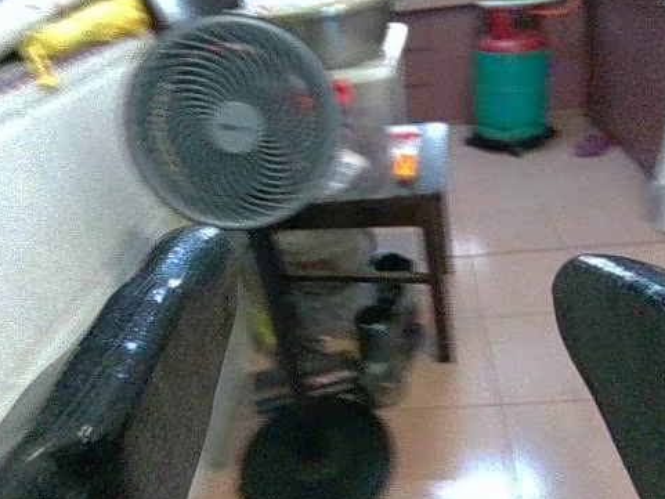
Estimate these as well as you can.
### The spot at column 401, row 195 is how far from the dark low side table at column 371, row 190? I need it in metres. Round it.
around 0.06 metres

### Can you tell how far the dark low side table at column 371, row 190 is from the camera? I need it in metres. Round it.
around 1.01 metres

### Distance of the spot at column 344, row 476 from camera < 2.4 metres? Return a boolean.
true

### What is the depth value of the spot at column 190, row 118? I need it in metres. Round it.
around 0.67 metres

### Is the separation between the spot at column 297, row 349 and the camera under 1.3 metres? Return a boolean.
true

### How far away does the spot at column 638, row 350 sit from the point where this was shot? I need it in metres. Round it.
around 0.08 metres

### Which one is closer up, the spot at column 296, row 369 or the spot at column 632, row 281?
the spot at column 632, row 281

